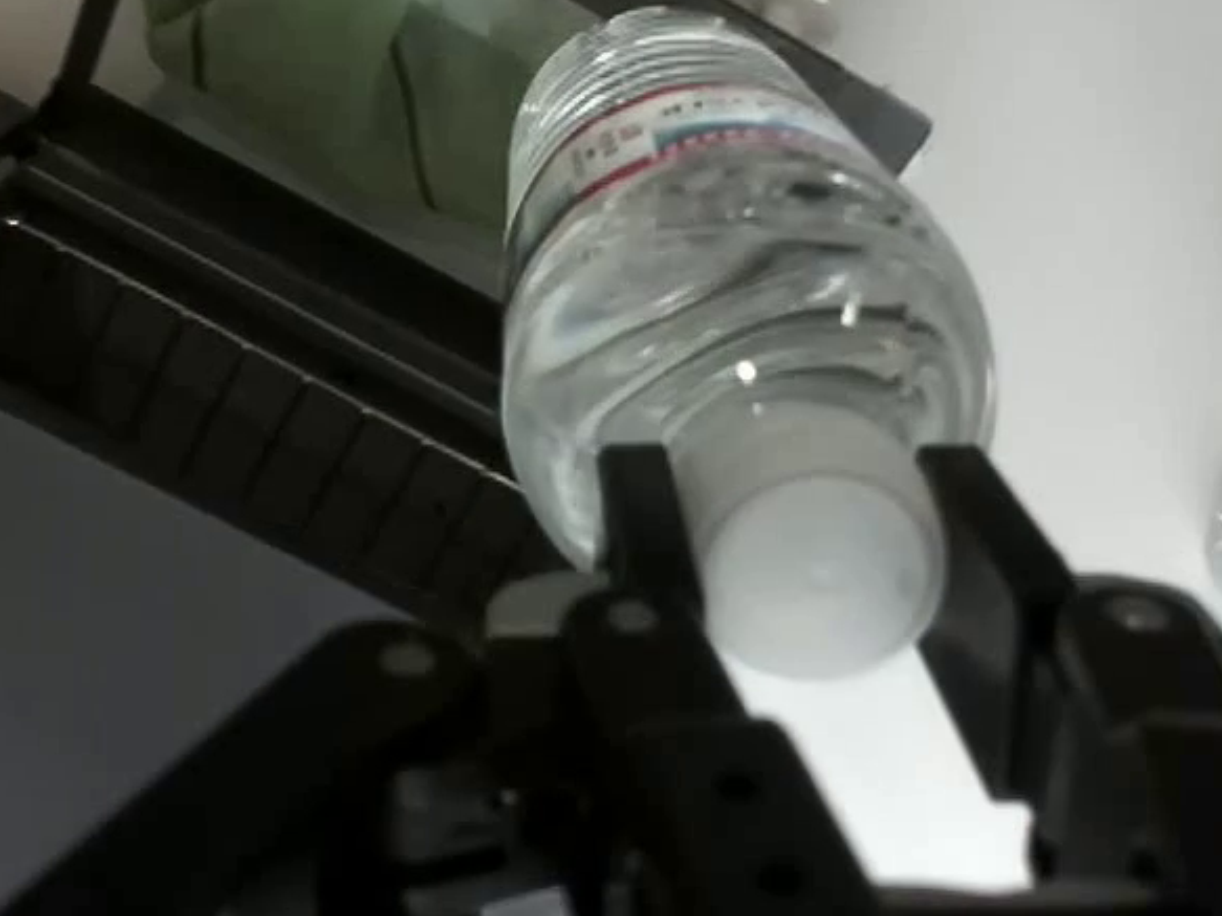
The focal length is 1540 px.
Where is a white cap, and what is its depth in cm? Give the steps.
Location: (812, 512)
Opposite edges: (787, 402), (844, 675)
Size in pixels = sqrt((844 - 787)**2 + (675 - 402)**2) = 279 px
True size ~ 2.9 cm
Distance = focal length * true size / size in pixels = 1540 * 2.9 / 279 = 16.0 cm
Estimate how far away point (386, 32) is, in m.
0.558
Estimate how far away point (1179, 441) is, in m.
0.643
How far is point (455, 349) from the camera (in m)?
0.598
